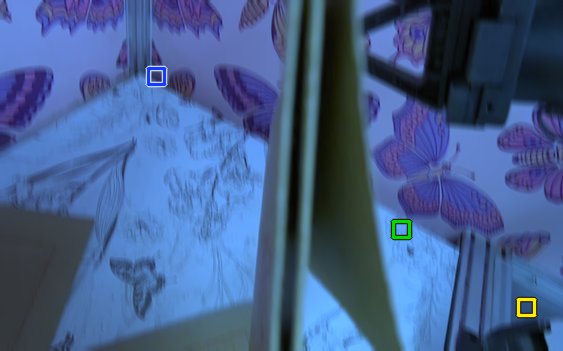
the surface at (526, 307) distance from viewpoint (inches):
25
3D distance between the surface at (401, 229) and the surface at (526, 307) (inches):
9
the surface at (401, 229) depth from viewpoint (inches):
27
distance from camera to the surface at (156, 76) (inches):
34
